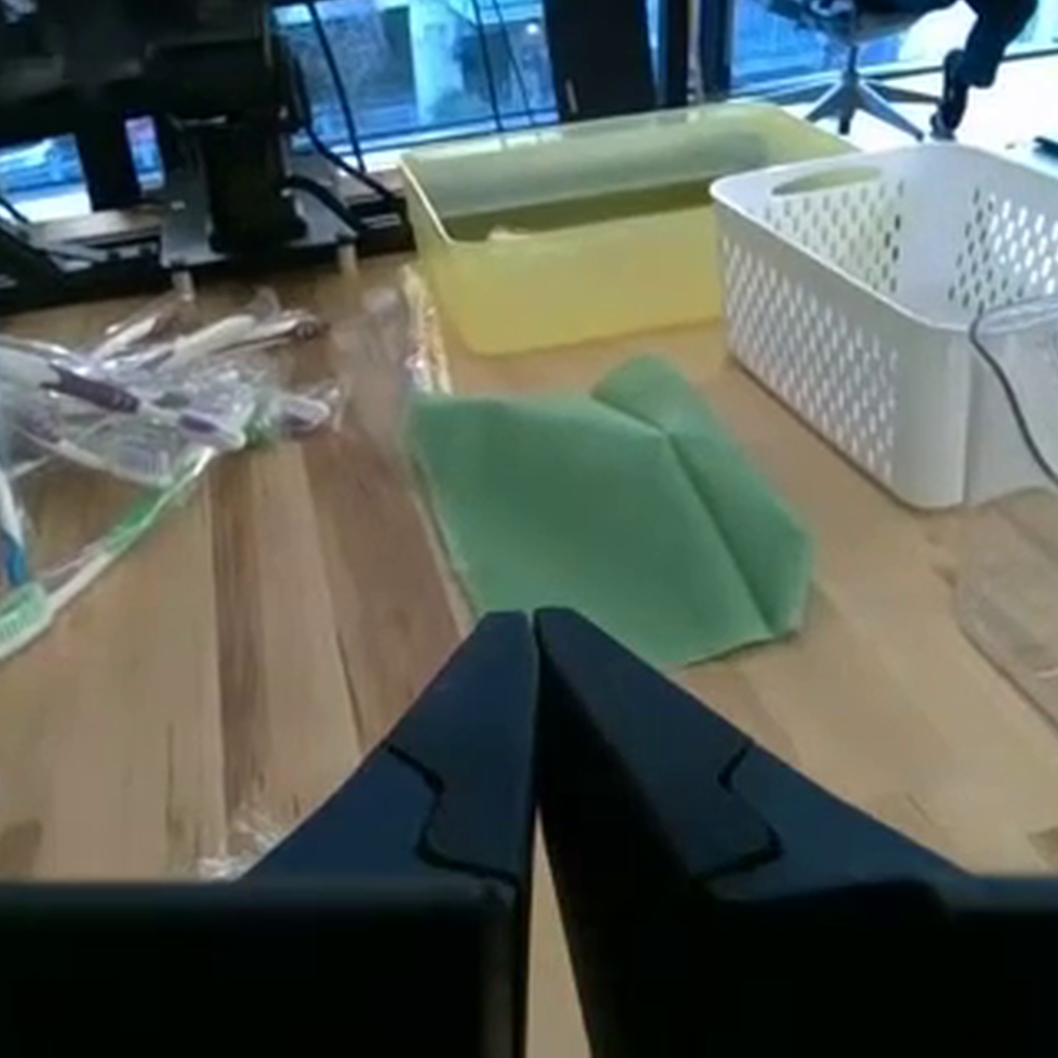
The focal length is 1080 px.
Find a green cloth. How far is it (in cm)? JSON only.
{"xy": [616, 517], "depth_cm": 41.6}
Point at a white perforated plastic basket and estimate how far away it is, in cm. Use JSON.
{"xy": [897, 243], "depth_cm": 56.5}
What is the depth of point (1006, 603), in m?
0.377
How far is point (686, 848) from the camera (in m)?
0.061
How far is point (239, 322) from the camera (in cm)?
57.2
